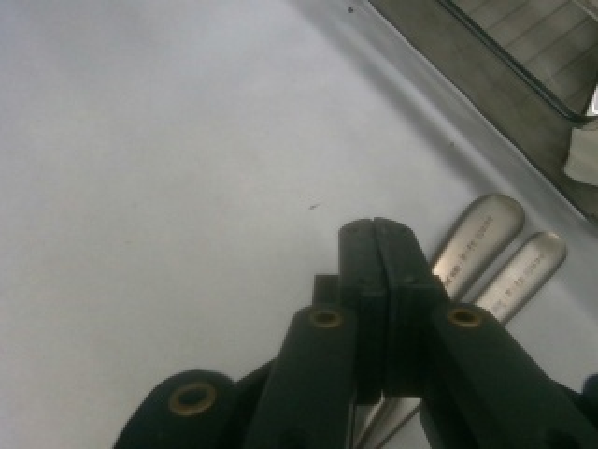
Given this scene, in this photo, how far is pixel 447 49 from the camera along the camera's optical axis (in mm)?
137

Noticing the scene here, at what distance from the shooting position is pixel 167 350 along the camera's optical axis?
0.458 ft

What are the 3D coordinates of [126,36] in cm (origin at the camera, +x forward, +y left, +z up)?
(18.0, 7.3, 8.0)

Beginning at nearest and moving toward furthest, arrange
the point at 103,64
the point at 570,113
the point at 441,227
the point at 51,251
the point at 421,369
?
the point at 421,369 < the point at 570,113 < the point at 441,227 < the point at 51,251 < the point at 103,64

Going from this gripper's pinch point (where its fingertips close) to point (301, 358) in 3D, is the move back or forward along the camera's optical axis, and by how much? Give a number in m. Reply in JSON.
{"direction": "back", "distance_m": 0.055}

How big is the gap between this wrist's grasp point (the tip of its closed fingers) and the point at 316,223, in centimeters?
3.5

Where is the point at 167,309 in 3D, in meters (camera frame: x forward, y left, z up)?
(0.143, 0.045, -0.029)

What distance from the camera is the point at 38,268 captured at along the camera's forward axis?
0.156 m

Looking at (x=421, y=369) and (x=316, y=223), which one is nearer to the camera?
(x=421, y=369)

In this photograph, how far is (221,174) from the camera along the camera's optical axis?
155 mm

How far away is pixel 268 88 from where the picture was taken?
0.531 feet

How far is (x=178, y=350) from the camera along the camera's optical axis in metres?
0.139

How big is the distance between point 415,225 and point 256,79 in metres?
0.085

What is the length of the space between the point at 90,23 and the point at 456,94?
15.9 cm

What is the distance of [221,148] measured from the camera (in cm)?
15.8

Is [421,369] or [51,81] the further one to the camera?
[51,81]

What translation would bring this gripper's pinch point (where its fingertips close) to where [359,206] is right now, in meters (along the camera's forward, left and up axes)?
(0.032, -0.003, 0.013)

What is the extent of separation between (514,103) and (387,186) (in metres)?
0.049

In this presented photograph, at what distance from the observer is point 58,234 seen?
0.158 metres

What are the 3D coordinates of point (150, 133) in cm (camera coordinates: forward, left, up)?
(16.4, 5.8, 3.5)

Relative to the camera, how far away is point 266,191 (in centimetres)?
15.0

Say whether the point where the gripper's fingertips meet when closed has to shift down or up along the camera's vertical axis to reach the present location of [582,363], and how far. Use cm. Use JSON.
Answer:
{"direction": "down", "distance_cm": 3.6}

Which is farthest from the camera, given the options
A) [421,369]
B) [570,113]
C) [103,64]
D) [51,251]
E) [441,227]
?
[103,64]

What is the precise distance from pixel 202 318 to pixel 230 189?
47 millimetres

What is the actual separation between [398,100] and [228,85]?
6.8 centimetres

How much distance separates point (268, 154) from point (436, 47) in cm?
7.2

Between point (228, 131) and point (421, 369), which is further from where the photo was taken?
point (228, 131)
